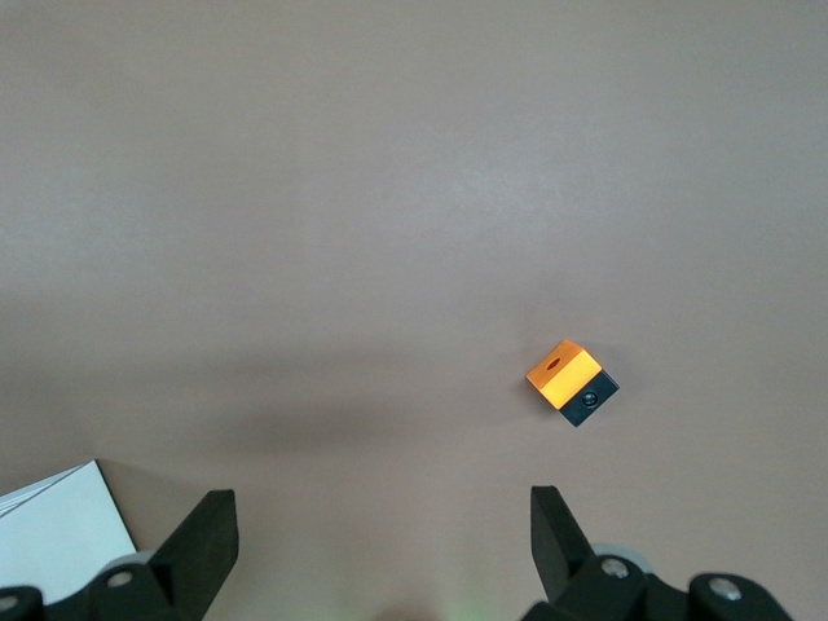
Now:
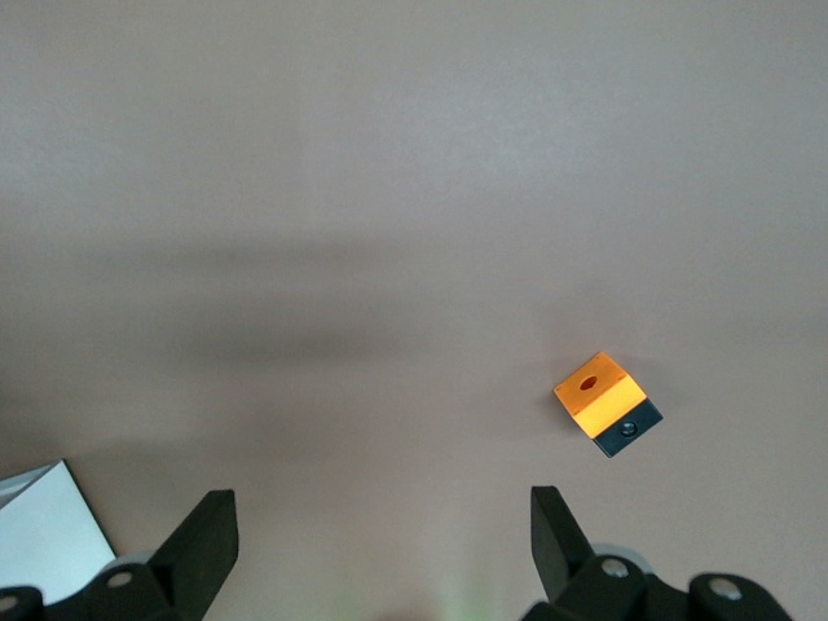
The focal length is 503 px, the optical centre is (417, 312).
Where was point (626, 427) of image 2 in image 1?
[588, 398]
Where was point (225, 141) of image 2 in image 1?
[239, 176]
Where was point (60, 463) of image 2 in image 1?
[91, 463]
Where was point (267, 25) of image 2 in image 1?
[271, 85]
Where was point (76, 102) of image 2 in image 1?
[122, 152]
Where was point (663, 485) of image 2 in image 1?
[637, 465]
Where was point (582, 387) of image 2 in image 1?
[548, 368]
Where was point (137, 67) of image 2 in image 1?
[170, 123]
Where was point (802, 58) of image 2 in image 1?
[699, 87]
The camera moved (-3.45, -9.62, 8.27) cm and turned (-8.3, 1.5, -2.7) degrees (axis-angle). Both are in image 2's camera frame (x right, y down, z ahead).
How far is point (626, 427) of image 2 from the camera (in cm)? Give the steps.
Same point in image 1: (588, 398)
Lens distortion: small
Without the rotation = (588, 398) rotated by (8.3, -1.5, 2.7) degrees = (569, 331)
Shift in y = 331 - 427 = -96 px
Pixels from centre = 331 - 312 = 19 px
Depth = (focal length * move down - pixels from centre * move ahead) / shift = (503 * (-9.62) - 19 * 8.27) / (-96) = (-4838.86 - 157.13) / (-96) = -4995.99 / (-96) = 52.0 cm
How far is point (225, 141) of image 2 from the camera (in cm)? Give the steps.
Same point in image 1: (239, 176)
Lens distortion: small
Without the rotation = (239, 176) rotated by (8.3, -1.5, 2.7) degrees = (223, 83)
Shift in y = 83 - 141 = -58 px
Pixels from centre = 83 - 312 = -229 px
Depth = (focal length * move down - pixels from centre * move ahead) / shift = (503 * (-9.62) - (-229) * 8.27) / (-58) = (-4838.86 - (-1893.83)) / (-58) = -2945.03 / (-58) = 50.8 cm
